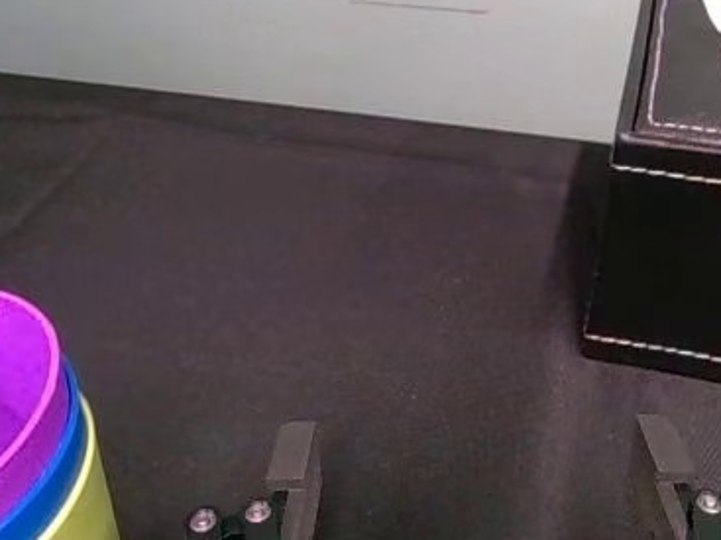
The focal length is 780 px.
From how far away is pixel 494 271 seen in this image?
321mm

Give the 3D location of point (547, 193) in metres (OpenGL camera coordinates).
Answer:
(0.088, 0.036, -0.357)

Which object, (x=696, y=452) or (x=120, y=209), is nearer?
(x=696, y=452)

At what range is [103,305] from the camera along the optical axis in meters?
0.323

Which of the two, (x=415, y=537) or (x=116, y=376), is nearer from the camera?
(x=415, y=537)

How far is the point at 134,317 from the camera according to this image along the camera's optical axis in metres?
0.317

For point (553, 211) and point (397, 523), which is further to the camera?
point (553, 211)

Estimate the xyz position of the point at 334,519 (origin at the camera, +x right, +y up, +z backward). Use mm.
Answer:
(-7, -75, -243)

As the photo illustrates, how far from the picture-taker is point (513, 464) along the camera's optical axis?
0.826 ft

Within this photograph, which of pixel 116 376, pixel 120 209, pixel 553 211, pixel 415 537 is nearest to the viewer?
pixel 415 537

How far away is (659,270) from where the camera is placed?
0.244 meters

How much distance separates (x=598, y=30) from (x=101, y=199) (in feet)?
1.366

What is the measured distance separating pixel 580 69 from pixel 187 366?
1.517 feet

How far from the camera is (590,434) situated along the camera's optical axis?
0.258m

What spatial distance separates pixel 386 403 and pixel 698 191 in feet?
0.415

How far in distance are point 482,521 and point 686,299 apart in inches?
3.81

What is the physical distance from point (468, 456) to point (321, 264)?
4.42 inches

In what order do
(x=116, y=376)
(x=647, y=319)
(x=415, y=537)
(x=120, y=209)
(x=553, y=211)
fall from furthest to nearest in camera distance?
(x=120, y=209)
(x=553, y=211)
(x=116, y=376)
(x=647, y=319)
(x=415, y=537)

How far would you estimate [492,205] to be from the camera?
0.354 m

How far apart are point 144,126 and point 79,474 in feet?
0.979

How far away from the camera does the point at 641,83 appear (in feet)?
0.790

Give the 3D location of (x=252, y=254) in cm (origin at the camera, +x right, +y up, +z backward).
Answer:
(-4.6, 0.7, -34.1)

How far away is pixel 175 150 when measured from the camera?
1.337 ft
